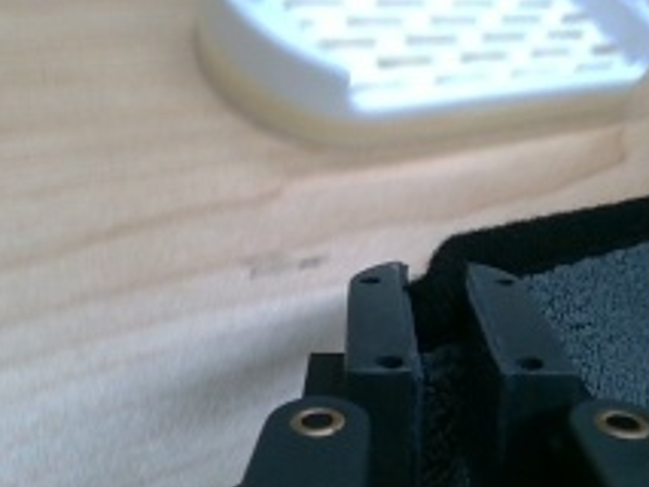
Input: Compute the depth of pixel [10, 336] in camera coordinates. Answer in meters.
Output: ~0.120m
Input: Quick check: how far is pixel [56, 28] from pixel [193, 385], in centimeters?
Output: ~10.3cm
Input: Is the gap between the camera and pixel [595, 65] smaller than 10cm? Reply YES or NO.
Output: NO
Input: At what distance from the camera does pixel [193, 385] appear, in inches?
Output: ~4.9in
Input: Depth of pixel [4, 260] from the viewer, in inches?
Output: ~5.1in
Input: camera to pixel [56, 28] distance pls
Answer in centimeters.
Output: ~17.3cm
